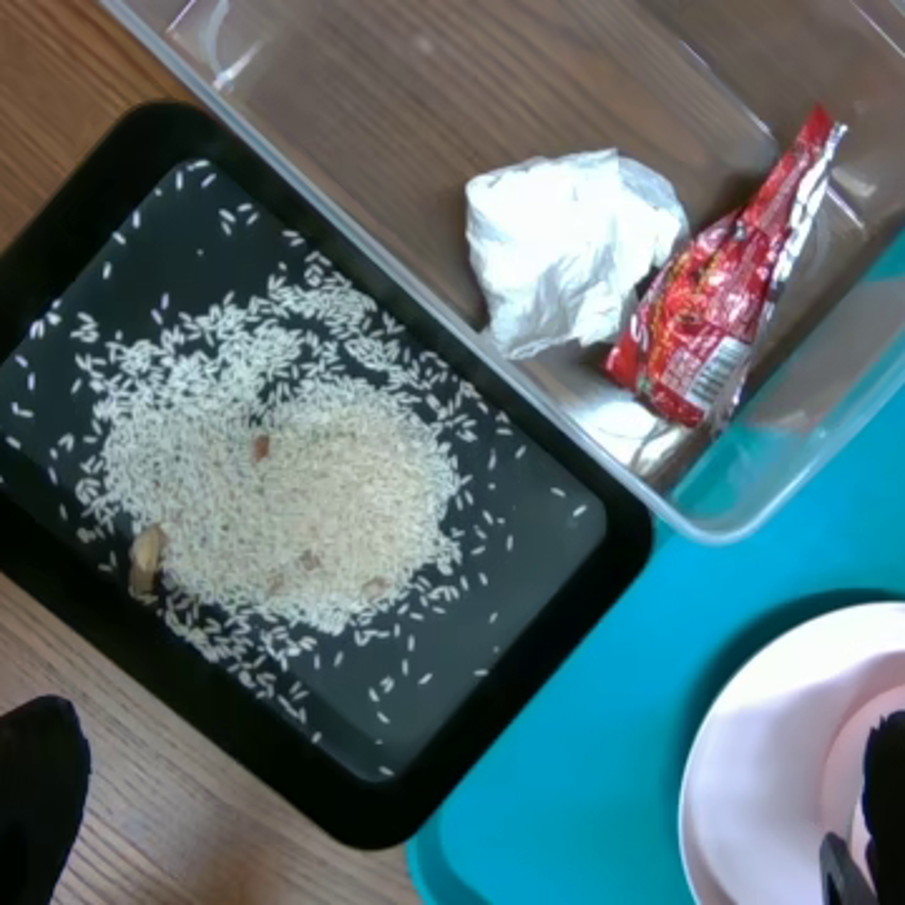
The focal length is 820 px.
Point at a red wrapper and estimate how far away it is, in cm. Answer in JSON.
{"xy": [682, 353], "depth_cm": 33.8}
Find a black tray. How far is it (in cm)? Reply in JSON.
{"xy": [368, 780], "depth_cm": 36.5}
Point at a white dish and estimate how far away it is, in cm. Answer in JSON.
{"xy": [871, 649], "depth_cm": 37.2}
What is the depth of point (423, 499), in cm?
36.0
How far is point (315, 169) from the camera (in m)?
0.355
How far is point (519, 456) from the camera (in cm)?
36.3
